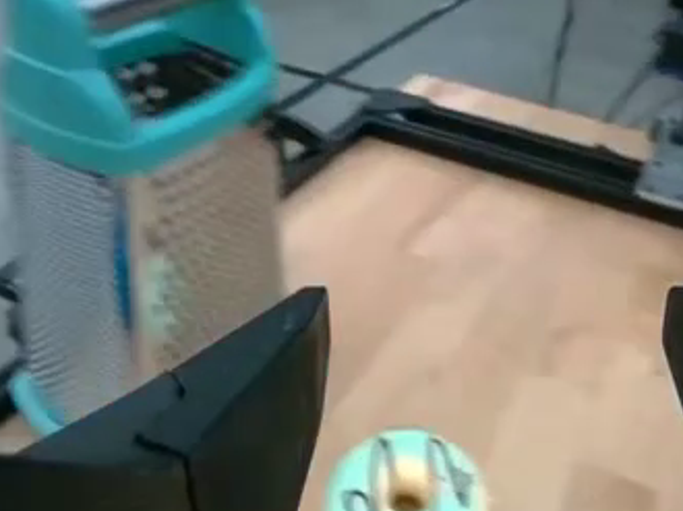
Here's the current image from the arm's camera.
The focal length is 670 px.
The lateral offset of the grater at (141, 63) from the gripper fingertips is 0.158 metres left.
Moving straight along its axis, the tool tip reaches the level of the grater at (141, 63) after 0.241 metres.
